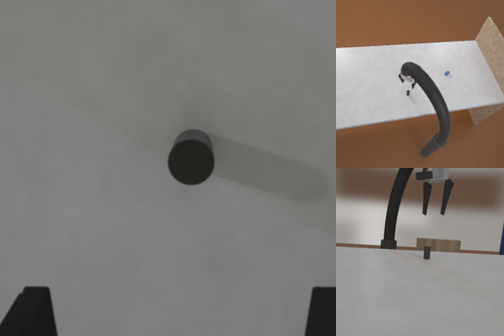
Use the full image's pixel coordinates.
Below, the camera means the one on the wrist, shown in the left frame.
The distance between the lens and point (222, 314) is 30 cm.
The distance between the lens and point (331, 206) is 28 cm.
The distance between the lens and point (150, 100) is 28 cm.
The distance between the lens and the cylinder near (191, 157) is 23 cm.
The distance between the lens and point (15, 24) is 27 cm.
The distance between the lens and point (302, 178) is 28 cm.
